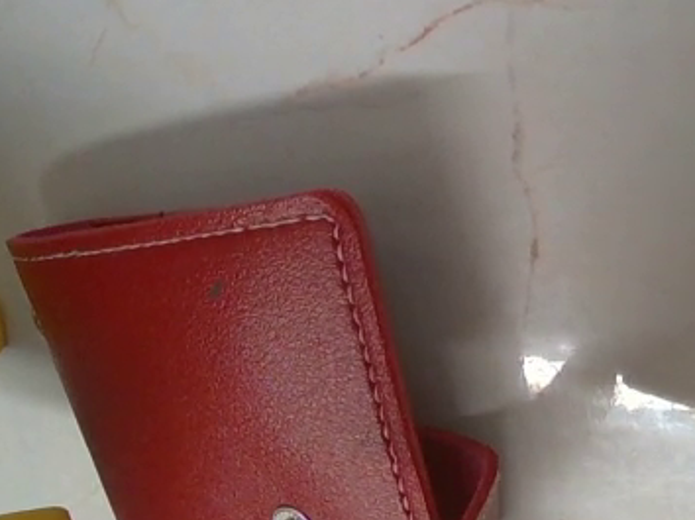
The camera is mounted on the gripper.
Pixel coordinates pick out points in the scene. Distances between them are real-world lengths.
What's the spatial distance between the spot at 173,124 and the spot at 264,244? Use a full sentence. The spot at 173,124 and the spot at 264,244 sit about 4.1 cm from each other.
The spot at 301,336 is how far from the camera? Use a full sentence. From the viewpoint of this photo, the spot at 301,336 is 11.0 cm away.
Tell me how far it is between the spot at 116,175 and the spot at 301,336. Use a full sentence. From the spot at 116,175 to the spot at 301,336 it is 5.9 cm.
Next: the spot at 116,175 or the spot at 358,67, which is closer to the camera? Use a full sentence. Comparing the spot at 116,175 and the spot at 358,67, the smaller distance from the camera belongs to the spot at 358,67.
